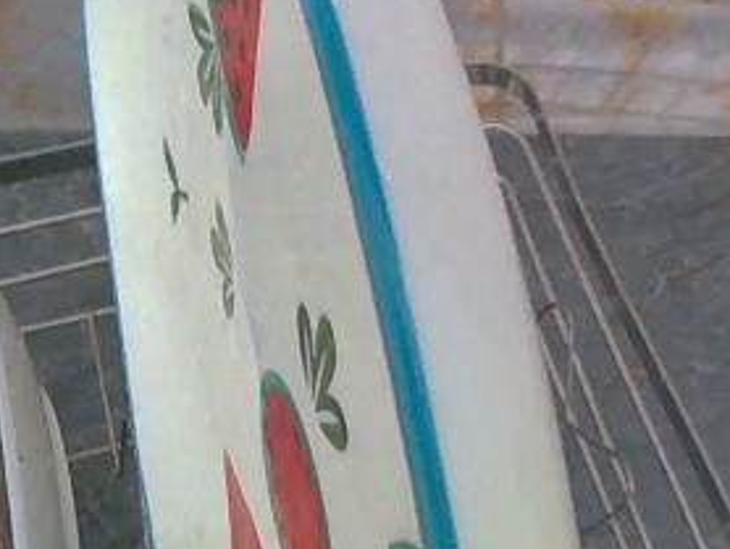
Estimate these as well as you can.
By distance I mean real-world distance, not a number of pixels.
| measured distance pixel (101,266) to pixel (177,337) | 26.8 cm. |
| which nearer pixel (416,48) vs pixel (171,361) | Pixel (416,48). |
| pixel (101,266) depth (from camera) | 49.2 cm. |
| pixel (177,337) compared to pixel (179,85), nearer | Pixel (179,85). |
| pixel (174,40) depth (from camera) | 19.3 cm. |
